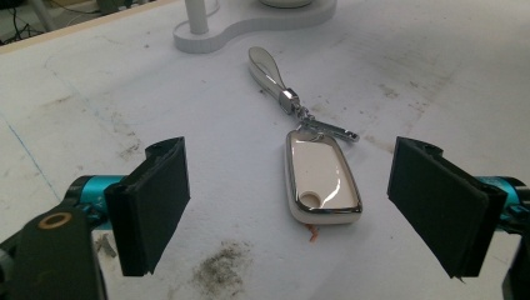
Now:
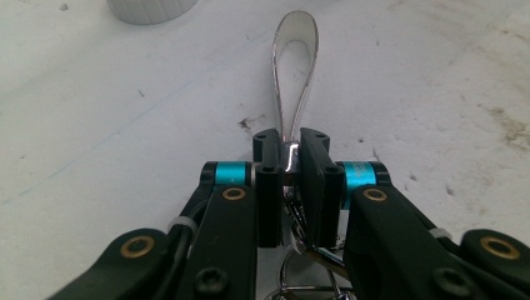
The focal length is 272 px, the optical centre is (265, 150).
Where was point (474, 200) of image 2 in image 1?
[372, 114]
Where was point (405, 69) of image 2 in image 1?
[339, 70]
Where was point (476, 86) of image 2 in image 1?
[373, 76]
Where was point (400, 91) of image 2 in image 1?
[337, 79]
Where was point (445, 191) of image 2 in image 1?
[360, 112]
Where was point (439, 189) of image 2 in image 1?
[357, 111]
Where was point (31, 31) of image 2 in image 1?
[130, 57]
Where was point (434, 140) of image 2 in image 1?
[354, 95]
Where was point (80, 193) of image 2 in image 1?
[180, 119]
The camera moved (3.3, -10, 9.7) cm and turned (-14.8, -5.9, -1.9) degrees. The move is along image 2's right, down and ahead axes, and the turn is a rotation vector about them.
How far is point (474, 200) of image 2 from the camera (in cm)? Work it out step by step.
Same point in image 1: (372, 114)
Lens distortion: small
Without the rotation = (372, 114) rotated by (14.8, 5.9, 1.9) degrees = (418, 39)
Disparity in y = 39 - 200 = -161 px
Pixels from centre = 39 - 150 = -111 px
Depth = (focal length · move down - pixels from centre · move ahead) / disparity = (272 · (-10) - (-111) · 9.7) / (-161) = (-2720 - (-1076.7)) / (-161) = -1643.3 / (-161) = 10.2 cm
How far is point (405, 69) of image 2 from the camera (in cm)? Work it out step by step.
Same point in image 1: (339, 70)
Lens distortion: small
Without the rotation = (339, 70) rotated by (14.8, 5.9, 1.9) degrees = (386, -16)
Disparity in y = -16 - 69 = -85 px
Pixels from centre = -16 - 150 = -166 px
Depth = (focal length · move down - pixels from centre · move ahead) / disparity = (272 · (-10) - (-166) · 9.7) / (-85) = (-2720 - (-1610.2)) / (-85) = -1109.8 / (-85) = 13.1 cm
